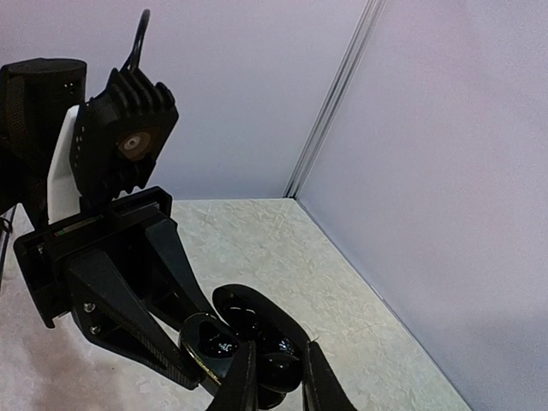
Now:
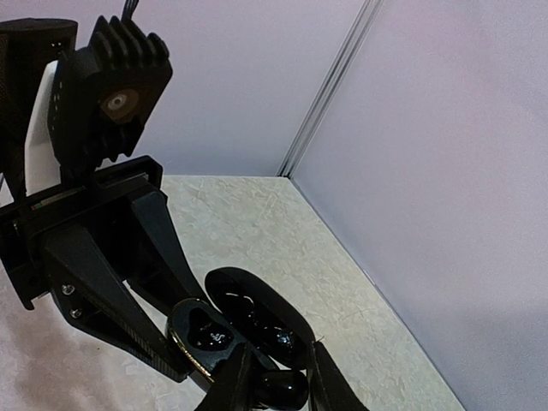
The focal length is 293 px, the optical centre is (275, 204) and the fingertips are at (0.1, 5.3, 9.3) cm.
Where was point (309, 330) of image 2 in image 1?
[305, 337]
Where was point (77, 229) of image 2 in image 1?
[97, 254]
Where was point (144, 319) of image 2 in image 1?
[159, 332]
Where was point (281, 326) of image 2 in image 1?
[281, 335]
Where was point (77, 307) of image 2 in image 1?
[96, 324]
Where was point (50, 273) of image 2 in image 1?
[72, 293]
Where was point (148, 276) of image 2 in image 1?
[161, 296]
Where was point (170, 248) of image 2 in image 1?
[182, 270]
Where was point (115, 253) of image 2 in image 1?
[128, 275]
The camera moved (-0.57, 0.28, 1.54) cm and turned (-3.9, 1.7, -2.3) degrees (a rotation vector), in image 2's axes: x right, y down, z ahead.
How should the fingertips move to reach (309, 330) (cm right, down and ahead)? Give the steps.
Same point in image 1: (305, 337)
Lens distortion: small
With the camera's turn undone = (305, 337) rotated by (3.9, -1.7, 2.3) degrees = (291, 314)
Disparity in x = 291 - 309 = -18 px
Pixels from centre = 291 - 275 = 16 px
Depth = (focal length × move right - pixels from centre × move ahead) / disparity = (293 × (-0.57) - 16 × 1.54) / (-18) = (-167.01 - 24.64) / (-18) = -191.65 / (-18) = 10.6 cm
Right of the camera ≈ 1.3 cm
Down from the camera ≈ 5.0 cm
Offset = (right, down, depth) - fingertips = (1.3, 5.0, 10.6) - (0.1, 5.3, 9.3) = (1.2, -0.3, 1.3) cm
Would the fingertips close on that exact spot? maybe
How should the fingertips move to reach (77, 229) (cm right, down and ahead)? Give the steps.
Same point in image 1: (97, 254)
Lens distortion: too large to triangulate
Depth by eye ≈ 10.3 cm
Right of the camera ≈ -8.3 cm
Down from the camera ≈ 1.1 cm
Offset = (right, down, depth) - fingertips = (-8.3, 1.1, 10.3) - (0.1, 5.3, 9.3) = (-8.4, -4.2, 1.0) cm
Would the fingertips close on that exact spot? no
